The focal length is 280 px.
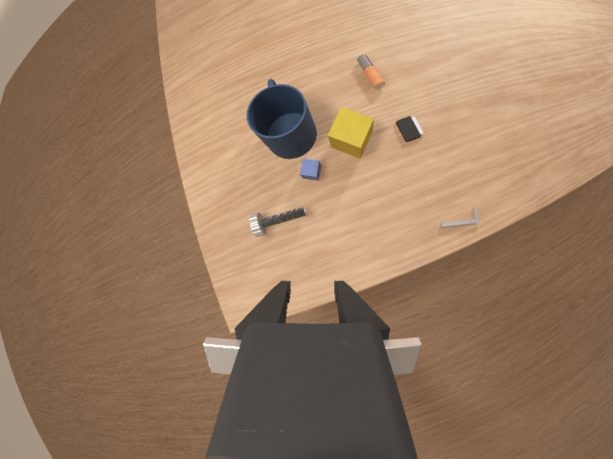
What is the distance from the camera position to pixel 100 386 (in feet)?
4.55

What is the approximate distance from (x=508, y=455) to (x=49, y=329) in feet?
11.12

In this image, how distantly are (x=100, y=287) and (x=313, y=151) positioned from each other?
1.70 meters

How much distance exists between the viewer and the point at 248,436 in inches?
2.20

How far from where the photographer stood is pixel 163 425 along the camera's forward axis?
1.27 metres

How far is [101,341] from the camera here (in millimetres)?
1388

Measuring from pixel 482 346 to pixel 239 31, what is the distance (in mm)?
1430

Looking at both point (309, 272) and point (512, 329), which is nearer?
point (309, 272)

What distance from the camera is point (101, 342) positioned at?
138.8 cm

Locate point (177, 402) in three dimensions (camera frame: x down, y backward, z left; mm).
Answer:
(981, -1253, 731)

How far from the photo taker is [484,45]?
15.70 inches

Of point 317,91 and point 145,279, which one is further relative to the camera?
point 145,279

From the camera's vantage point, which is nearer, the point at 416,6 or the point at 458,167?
the point at 458,167

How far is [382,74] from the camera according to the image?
1.428ft

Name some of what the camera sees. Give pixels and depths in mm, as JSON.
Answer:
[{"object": "block", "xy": [310, 169], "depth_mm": 421}, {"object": "plug", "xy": [409, 128], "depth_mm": 414}, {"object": "cube", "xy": [351, 132], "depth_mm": 387}, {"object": "bolt", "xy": [262, 223], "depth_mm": 430}, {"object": "battery", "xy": [371, 72], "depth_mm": 419}, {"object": "mug", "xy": [280, 119], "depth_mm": 460}]

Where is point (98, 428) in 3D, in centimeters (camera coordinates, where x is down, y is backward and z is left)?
(162.6, -139.5, 169.6)

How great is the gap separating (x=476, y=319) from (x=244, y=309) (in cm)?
104.3

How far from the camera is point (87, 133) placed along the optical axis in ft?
5.03
